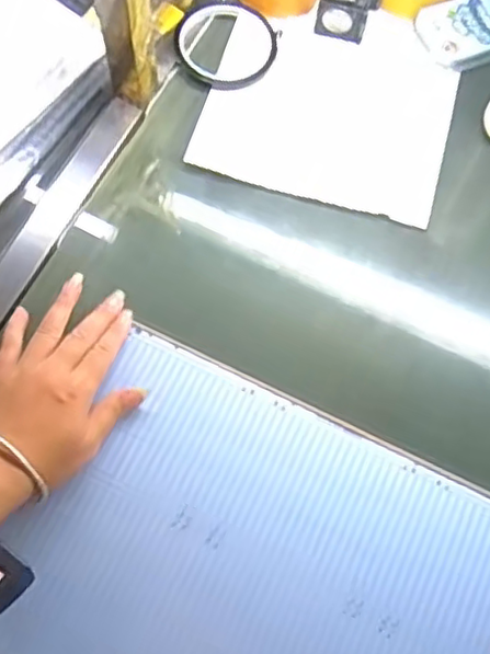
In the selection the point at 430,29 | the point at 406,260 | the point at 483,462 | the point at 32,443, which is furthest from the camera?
the point at 430,29

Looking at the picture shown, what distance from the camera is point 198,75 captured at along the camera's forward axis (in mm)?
628

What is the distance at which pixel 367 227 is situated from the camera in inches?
22.78

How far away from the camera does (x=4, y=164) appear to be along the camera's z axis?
22.42 inches

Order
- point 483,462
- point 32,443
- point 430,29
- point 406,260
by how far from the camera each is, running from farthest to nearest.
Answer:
point 430,29 → point 406,260 → point 483,462 → point 32,443

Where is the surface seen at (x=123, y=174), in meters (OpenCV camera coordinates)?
(-0.104, -0.130, 0.588)

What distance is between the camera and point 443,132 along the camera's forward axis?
0.605 metres

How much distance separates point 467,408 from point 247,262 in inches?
8.13

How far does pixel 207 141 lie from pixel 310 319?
181 mm

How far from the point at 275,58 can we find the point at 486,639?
0.504 meters

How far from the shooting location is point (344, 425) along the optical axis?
51.4 centimetres

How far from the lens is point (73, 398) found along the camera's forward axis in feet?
1.520

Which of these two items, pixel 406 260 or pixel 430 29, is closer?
pixel 406 260

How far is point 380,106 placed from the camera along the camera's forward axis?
620mm

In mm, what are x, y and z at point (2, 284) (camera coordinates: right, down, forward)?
(-193, -34, 542)

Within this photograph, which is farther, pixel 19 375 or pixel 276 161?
pixel 276 161

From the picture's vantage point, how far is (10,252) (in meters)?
0.553

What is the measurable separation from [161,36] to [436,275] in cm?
32.7

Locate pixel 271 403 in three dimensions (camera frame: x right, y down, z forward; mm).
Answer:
(20, 58, 516)

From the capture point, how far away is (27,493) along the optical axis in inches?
17.16

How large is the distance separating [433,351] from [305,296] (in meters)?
0.109

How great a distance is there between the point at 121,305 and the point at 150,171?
0.130 m
